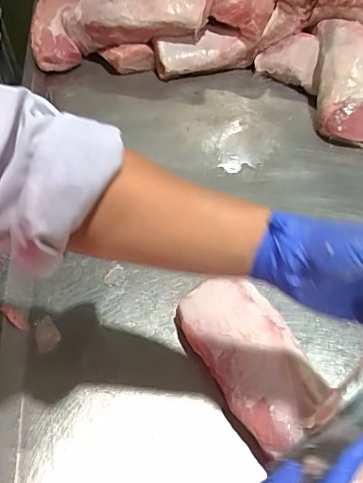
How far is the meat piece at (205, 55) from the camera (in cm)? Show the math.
Edge pixels: (155, 60), (246, 45)
Real size: about 22.3 cm
Size in the image = sqrt((246 - 155)^2 + (60 - 45)^2) = 92 px
Focal length: about 420 px
Distance = focal length * real size / size in the image = 420 * 22.3 / 92 = 101.8 cm
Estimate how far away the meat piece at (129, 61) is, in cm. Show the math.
Edge pixels: (103, 59), (153, 51)
Real size: about 12.1 cm
Size in the image = sqrt((153 - 103)^2 + (59 - 51)^2) = 51 px
Distance = focal length * real size / size in the image = 420 * 12.1 / 51 = 99.6 cm
